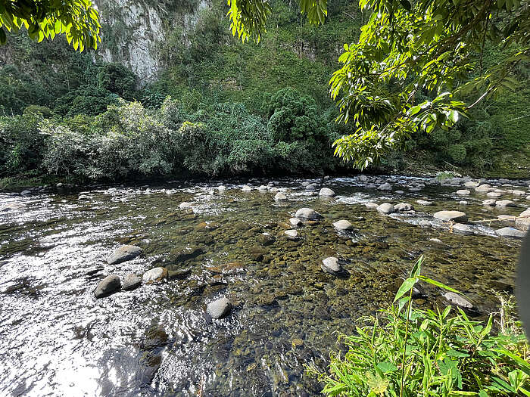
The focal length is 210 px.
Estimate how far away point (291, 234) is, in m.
5.141
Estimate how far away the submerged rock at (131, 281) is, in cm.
341.5
